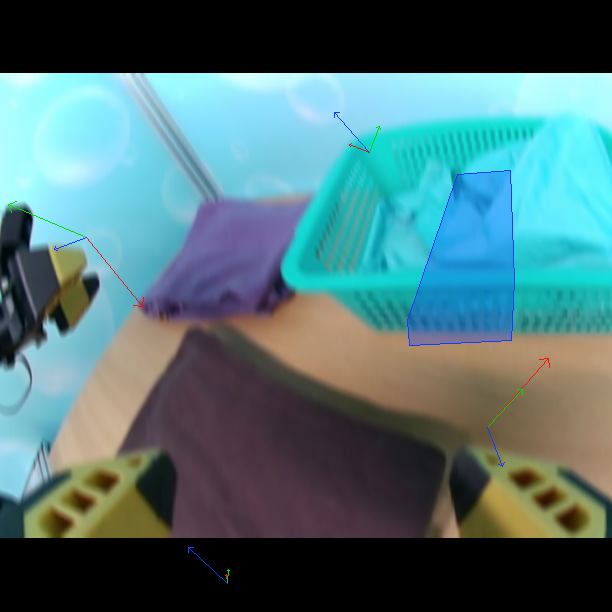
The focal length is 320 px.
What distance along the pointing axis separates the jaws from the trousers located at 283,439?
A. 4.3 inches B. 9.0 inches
A

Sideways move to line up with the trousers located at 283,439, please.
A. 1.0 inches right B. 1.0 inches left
B

